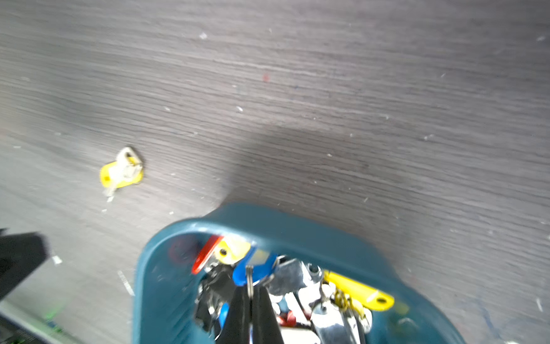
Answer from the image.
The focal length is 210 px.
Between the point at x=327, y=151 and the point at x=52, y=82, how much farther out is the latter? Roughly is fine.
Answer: 4 cm
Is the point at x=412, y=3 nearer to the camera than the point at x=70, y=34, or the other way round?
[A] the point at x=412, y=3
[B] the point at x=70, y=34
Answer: A
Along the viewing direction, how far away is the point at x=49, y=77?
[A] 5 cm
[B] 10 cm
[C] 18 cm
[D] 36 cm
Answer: C
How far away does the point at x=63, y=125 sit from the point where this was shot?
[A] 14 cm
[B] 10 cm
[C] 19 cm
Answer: C
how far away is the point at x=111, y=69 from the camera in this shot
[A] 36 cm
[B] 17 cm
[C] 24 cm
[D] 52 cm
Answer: B
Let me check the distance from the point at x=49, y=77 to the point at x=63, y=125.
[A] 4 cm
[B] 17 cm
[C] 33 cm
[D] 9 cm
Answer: A
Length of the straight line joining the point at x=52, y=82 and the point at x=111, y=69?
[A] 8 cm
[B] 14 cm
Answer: A
